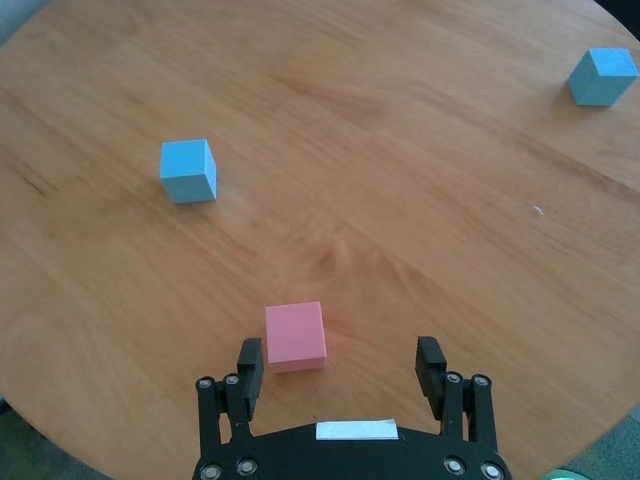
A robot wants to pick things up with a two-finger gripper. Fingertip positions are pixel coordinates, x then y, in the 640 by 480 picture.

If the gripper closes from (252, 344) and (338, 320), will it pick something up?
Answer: Yes

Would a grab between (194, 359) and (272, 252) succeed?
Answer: No

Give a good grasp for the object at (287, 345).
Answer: [[251, 347], [342, 336]]

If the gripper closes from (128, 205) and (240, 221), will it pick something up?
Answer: No

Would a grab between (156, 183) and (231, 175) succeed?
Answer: Yes

